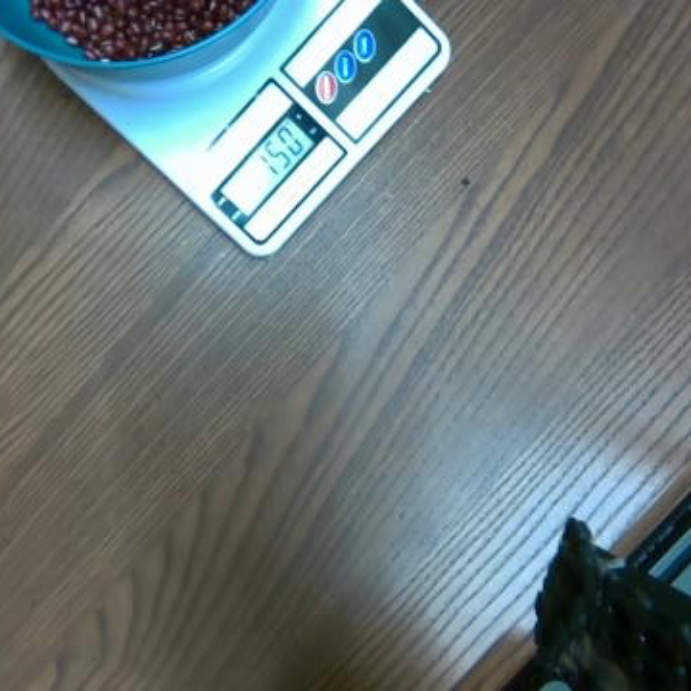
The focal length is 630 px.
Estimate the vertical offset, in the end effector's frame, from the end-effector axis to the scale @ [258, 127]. Up 0.032 metres.
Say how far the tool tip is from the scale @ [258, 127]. 0.276 metres.
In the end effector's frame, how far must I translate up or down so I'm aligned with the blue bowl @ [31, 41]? Up 0.073 metres.
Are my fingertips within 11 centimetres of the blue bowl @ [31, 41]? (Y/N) N.
